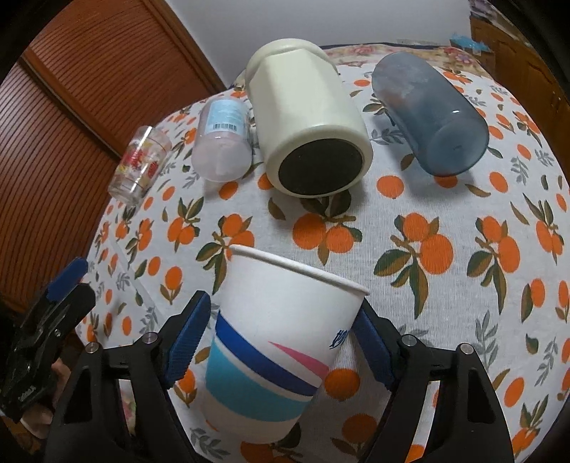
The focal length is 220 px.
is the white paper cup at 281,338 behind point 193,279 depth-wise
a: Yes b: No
b
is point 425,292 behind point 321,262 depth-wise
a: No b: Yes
a
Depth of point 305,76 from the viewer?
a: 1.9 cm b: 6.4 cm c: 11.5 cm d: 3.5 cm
c
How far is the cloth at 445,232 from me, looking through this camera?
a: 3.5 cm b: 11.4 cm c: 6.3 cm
b
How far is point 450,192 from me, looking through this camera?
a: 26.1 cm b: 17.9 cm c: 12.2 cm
c
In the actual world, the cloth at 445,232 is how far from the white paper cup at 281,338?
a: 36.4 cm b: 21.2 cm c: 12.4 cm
c
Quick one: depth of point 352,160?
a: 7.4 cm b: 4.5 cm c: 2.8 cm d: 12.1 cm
d
